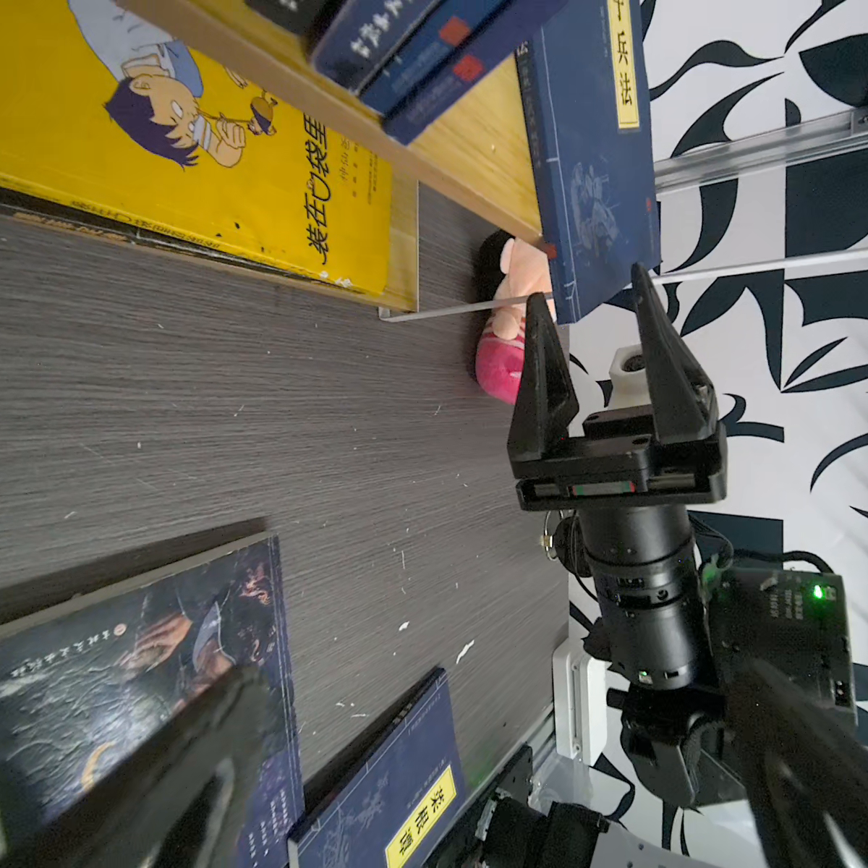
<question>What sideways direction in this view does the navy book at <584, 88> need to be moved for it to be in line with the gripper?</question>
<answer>left</answer>
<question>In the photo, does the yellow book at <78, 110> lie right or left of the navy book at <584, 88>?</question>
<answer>left</answer>
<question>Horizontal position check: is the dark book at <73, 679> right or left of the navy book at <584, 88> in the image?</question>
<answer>left</answer>
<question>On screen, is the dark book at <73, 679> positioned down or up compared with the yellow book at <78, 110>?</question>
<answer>down</answer>
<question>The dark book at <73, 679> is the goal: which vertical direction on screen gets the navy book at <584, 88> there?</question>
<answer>down</answer>
